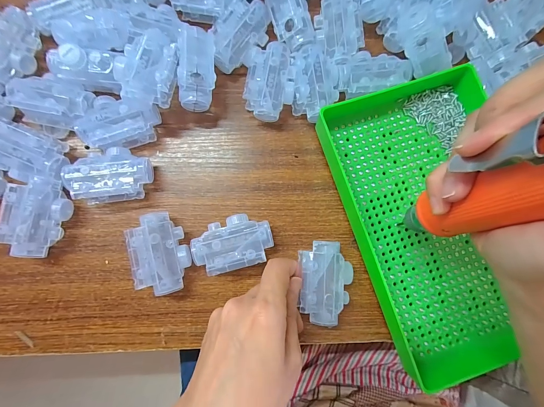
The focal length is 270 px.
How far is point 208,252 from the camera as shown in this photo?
0.23 meters

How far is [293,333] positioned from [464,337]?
164 mm

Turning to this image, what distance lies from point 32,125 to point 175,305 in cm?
21.3

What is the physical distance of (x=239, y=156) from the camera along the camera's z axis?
0.869ft

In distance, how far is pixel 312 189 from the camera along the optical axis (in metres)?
0.26

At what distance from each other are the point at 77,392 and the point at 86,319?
1.69m

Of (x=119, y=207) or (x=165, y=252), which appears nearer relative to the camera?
(x=165, y=252)

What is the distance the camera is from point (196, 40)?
23.8 centimetres

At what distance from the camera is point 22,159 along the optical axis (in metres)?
0.23

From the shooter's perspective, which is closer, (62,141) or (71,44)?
(71,44)

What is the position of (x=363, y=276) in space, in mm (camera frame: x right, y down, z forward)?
(87, 69, 254)

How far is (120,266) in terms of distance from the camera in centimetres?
24.7

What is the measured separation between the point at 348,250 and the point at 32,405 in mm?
1753

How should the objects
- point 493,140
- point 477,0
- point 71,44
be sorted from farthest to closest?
point 477,0, point 71,44, point 493,140

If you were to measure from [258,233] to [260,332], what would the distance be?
8.4 cm

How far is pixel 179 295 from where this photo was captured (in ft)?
0.81

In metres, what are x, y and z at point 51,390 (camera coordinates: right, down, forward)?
(-1.062, 0.901, 1.286)

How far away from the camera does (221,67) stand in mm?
263

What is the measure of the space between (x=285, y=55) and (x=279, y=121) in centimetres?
6.1

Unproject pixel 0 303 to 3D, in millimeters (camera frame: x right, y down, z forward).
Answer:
(-243, 90, 239)

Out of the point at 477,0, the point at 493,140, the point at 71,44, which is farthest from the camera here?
the point at 477,0

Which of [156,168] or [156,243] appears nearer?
[156,243]

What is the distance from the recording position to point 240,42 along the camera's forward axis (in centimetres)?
25.5
